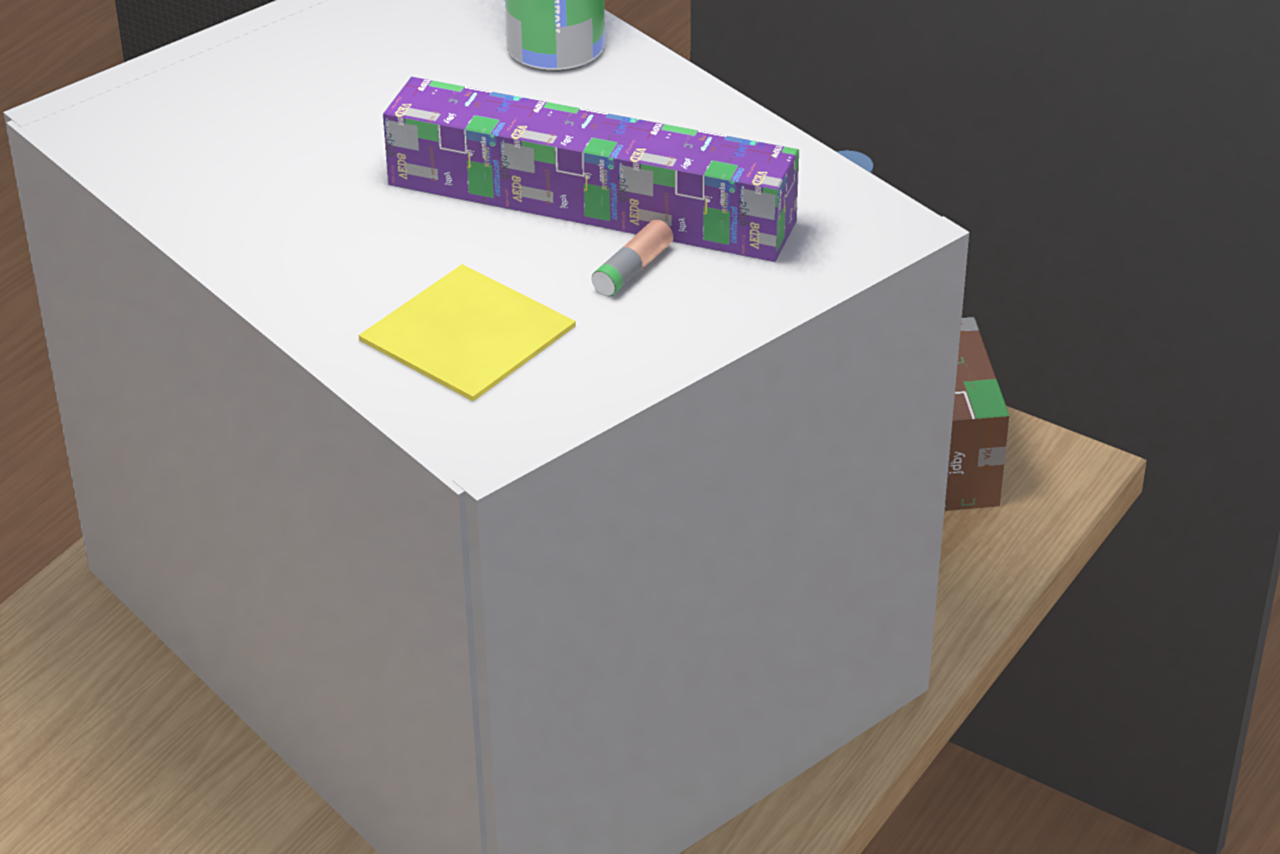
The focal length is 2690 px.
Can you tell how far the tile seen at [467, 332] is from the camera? The tile seen at [467, 332] sits about 1.25 meters away.
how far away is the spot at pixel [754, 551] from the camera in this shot Close to 1.33 meters.
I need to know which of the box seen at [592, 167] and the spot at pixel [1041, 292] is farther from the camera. the spot at pixel [1041, 292]
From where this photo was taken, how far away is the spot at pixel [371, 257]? I'd estimate 1.30 meters.
